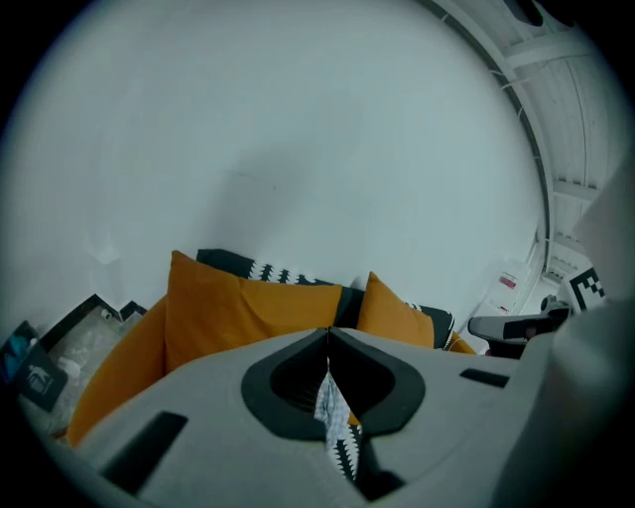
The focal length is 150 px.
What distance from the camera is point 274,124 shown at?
1.266 ft

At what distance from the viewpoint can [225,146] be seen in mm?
383

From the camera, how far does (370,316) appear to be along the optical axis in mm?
464

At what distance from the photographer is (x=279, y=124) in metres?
0.388

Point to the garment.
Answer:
[333, 401]

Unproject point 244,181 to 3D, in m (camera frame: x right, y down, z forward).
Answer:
(-0.249, -0.241, 0.435)

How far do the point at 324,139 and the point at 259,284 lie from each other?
50.1cm

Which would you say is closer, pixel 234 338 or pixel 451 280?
pixel 234 338

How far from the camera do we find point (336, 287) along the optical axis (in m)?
0.523

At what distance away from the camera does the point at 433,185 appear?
1.749 feet

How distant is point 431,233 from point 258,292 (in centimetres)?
75.4

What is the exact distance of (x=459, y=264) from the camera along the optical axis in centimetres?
72.8

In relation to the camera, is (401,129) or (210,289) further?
(401,129)

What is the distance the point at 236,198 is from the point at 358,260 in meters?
0.508

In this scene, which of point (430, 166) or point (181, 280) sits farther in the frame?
point (430, 166)

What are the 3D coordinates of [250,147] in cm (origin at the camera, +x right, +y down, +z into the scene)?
(-22.6, -34.7, 40.1)

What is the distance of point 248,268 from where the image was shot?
19.42 inches

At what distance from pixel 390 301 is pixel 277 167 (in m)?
0.607
